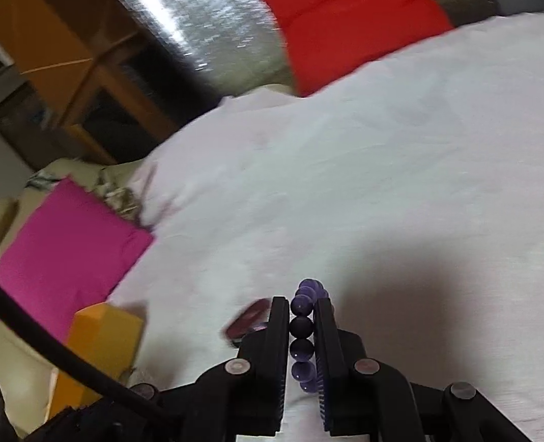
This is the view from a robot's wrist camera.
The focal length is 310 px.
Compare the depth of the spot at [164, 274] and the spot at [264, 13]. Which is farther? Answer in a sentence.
Comparing the spot at [264, 13] and the spot at [164, 274], the more distant object is the spot at [264, 13].
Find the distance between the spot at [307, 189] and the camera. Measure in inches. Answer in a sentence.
From the look of it, the spot at [307, 189] is 14.4 inches from the camera.
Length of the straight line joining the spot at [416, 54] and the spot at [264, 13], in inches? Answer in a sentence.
A straight line from the spot at [416, 54] to the spot at [264, 13] would be 22.3 inches long.
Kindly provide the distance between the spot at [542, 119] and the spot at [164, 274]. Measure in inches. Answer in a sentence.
A straight line from the spot at [542, 119] to the spot at [164, 274] would be 21.4 inches long.
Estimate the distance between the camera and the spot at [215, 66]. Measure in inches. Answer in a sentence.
The scene depth at the spot at [215, 66] is 38.8 inches.
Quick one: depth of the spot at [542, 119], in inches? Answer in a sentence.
In camera coordinates, the spot at [542, 119] has a depth of 7.9 inches.
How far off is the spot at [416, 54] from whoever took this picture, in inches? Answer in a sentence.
Seen from the camera, the spot at [416, 54] lies at a depth of 17.4 inches.
